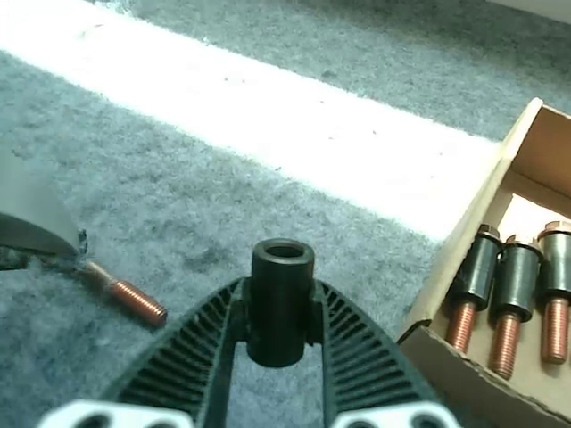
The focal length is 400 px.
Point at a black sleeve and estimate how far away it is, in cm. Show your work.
Position in the image: (283, 299)
Edges: (272, 368), (287, 239)
Apparent size = √((287 - 272)² + (368 - 239)²) = 130 px
Physical size ≈ 4.0 cm
Distance from the camera = focal length · physical size / apparent size = 400 · 4.0 / 130 = 12.3 cm
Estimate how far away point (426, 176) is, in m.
0.250
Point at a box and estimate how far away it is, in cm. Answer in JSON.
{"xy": [535, 144], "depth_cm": 23.5}
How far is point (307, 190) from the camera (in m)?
0.238
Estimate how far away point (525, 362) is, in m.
0.188
